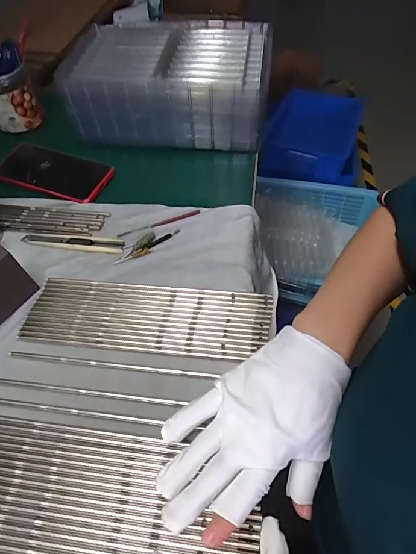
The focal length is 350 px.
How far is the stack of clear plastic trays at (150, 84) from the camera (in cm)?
52.5
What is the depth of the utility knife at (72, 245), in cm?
43.0
